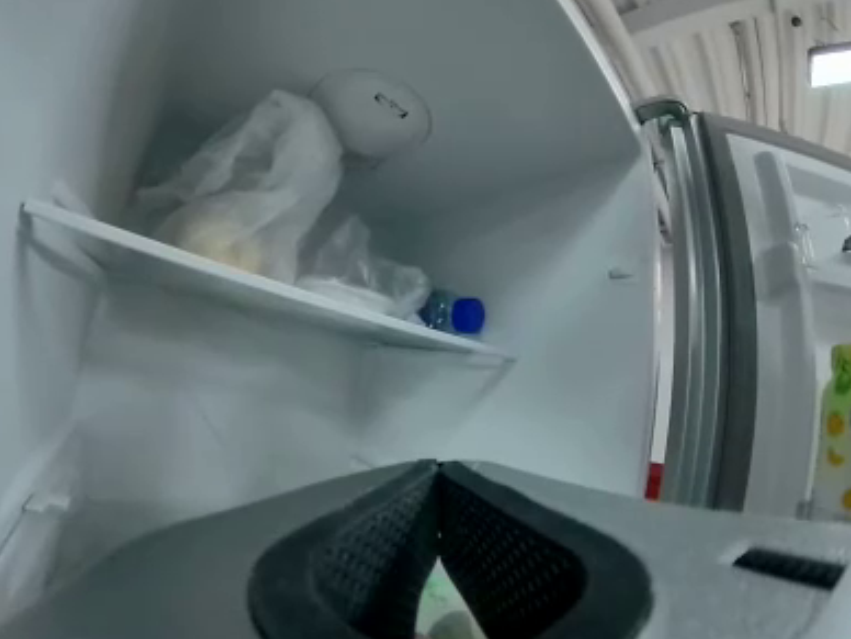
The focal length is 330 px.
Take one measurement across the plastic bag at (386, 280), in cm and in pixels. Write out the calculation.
Actual span ~ 12.2 cm
Edge pixels: (318, 246), (424, 299)
Apparent span = sqrt((424 - 318)**2 + (299 - 246)**2) = 119 px
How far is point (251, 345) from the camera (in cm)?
41.4
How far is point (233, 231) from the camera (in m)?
0.26
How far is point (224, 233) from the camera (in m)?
0.25
